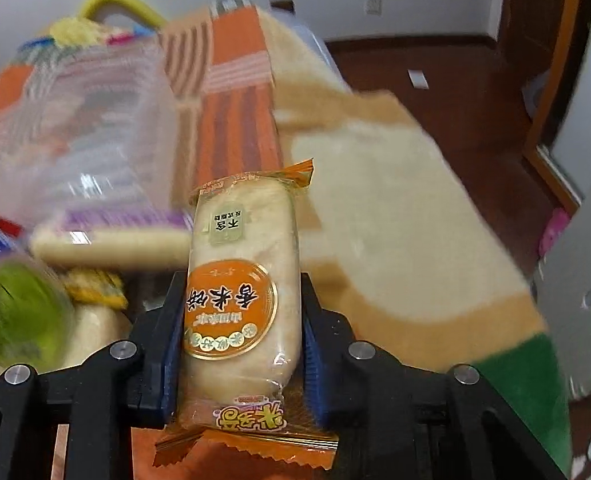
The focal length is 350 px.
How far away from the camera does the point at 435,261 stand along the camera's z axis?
196 millimetres

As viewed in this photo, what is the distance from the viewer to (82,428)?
0.168 feet

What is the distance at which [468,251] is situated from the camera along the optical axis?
0.202 metres

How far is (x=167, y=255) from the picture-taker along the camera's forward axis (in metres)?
0.173

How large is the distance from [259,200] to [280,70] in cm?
42.9

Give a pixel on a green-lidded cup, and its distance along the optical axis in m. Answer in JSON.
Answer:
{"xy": [19, 317], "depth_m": 0.119}

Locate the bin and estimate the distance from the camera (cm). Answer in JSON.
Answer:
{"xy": [99, 128], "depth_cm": 32.9}

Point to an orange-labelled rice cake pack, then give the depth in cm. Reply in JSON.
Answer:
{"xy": [240, 277], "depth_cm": 10.1}

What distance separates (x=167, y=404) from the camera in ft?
0.227

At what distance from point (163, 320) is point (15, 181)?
0.350 metres

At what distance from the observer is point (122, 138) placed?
0.304 metres

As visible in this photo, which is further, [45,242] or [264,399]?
[45,242]

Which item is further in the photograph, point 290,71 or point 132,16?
point 132,16

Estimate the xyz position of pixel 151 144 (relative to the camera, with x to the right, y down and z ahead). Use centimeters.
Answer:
(-12.8, -8.4, 28.8)

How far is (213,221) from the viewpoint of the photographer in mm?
114

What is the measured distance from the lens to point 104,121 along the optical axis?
1.103 ft

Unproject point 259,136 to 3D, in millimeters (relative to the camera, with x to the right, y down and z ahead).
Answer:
(-26, -77, 254)

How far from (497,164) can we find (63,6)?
6.299ft

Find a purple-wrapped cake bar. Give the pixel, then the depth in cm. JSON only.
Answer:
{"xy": [111, 236], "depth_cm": 16.8}

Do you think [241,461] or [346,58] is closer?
[241,461]

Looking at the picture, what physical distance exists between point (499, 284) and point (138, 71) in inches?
24.82
